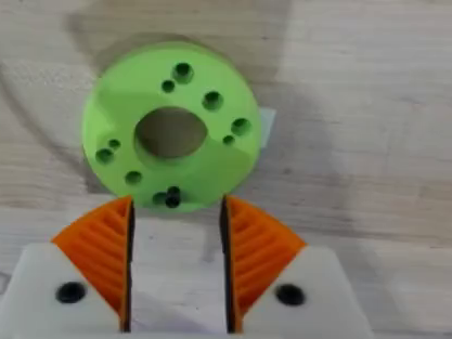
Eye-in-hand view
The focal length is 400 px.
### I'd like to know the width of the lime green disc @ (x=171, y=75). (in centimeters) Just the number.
8.5

